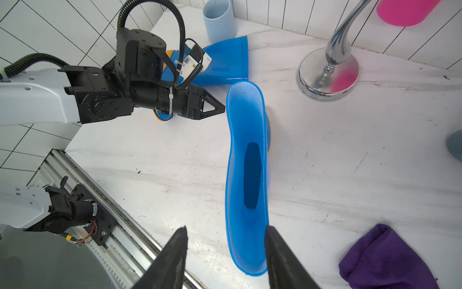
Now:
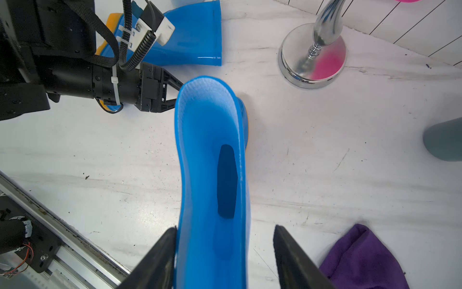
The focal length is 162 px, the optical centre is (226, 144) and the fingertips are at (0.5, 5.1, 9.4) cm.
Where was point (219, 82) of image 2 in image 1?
[252, 84]
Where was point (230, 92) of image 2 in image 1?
[260, 92]
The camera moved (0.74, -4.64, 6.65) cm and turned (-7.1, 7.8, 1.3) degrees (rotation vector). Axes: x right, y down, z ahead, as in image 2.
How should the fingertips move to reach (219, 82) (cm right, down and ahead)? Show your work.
Same point in image 1: (252, 84)
Lens distortion: small, but non-square pixels can throw off triangulation
Depth by eye ≈ 10.3 cm
Right of the camera ≈ -0.4 cm
Down from the camera ≈ -3.7 cm
From the fingertips = (right, down, depth) − fingertips = (-0.4, -3.7, 10.3) − (0.5, 5.1, 9.4) = (-0.9, -8.8, 0.9) cm
Between the fingers? no
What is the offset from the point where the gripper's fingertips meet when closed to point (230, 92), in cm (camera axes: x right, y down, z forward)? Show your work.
Same point in image 1: (260, 92)
Lens distortion: small, but non-square pixels can throw off triangulation
Depth by eye ≈ 10.3 cm
Right of the camera ≈ 0.3 cm
Down from the camera ≈ -3.1 cm
From the fingertips = (right, down, depth) − fingertips = (0.3, -3.1, 10.3) − (0.5, 5.1, 9.4) = (-0.2, -8.2, 0.9) cm
Between the fingers? no
